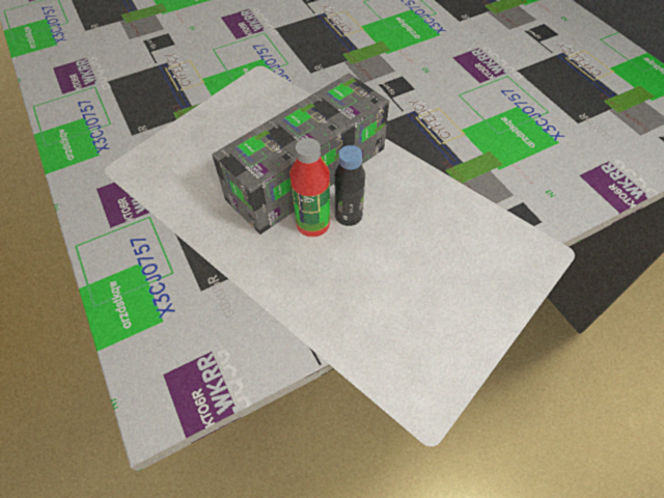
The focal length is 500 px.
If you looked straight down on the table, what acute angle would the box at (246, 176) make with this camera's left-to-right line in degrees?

42°

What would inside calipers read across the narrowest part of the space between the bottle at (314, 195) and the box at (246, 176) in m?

0.01 meters

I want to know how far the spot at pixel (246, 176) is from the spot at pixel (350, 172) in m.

0.14 meters

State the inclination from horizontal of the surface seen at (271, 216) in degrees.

90°

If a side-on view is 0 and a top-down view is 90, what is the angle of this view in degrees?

57°

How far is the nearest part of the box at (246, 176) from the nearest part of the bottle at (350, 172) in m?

0.04 meters

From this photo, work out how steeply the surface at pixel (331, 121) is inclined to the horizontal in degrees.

0°

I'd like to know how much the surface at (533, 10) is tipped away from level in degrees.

0°

